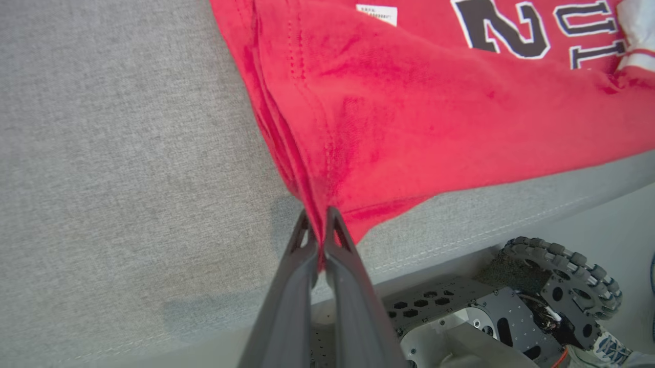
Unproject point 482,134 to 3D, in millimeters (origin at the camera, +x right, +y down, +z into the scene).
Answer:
(99, -28, 160)

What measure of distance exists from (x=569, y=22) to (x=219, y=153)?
0.257 meters

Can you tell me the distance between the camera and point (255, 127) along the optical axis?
13.7 cm

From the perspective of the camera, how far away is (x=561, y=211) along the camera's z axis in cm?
20.6

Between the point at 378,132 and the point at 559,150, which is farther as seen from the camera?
the point at 559,150

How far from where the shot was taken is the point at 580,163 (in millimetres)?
174

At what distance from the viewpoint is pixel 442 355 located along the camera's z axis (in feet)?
1.115

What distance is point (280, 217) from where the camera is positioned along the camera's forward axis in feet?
0.471

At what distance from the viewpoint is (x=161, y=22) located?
0.424 ft

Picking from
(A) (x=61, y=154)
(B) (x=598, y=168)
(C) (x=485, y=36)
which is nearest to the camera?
(A) (x=61, y=154)

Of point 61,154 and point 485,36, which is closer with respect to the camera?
point 61,154

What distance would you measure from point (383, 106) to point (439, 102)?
3.8 cm

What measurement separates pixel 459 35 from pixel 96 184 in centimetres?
22.0

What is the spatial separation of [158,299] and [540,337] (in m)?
0.519

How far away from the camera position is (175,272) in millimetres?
136

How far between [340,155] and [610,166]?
254 mm

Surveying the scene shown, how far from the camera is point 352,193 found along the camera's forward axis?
138mm

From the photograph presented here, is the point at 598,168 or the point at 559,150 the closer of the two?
the point at 559,150

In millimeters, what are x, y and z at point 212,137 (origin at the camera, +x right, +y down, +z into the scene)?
(-61, -21, 134)

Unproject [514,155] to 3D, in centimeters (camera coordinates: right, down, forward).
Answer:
(12.3, -1.5, 16.3)

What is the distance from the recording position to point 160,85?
5.07 inches

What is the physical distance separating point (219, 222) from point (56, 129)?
9.4 cm

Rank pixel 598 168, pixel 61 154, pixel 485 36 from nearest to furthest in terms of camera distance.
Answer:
pixel 61 154 < pixel 485 36 < pixel 598 168
